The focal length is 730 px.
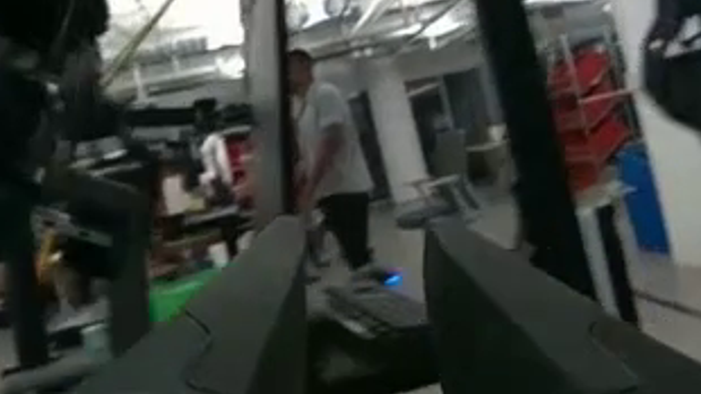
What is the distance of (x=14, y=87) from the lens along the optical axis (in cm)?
34.1

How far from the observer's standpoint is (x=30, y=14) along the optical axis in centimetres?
38.1

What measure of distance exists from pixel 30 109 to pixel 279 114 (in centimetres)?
56.7

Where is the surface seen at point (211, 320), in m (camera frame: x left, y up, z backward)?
(0.014, -0.012, -0.074)

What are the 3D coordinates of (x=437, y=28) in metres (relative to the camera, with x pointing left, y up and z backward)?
(-0.575, 1.131, -4.870)

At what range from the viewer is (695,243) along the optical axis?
13.484ft

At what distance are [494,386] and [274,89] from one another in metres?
0.869

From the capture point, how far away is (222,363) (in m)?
0.065

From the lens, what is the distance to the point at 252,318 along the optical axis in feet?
0.243

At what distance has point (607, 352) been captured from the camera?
69 millimetres

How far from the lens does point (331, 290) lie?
1.197 meters

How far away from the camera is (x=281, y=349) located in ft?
0.249

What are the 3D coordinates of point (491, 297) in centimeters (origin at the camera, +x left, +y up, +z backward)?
(-1.5, -1.1, -8.1)

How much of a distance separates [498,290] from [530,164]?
21.45 inches

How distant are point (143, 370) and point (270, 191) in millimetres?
928

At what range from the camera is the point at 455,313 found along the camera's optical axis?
9.3cm
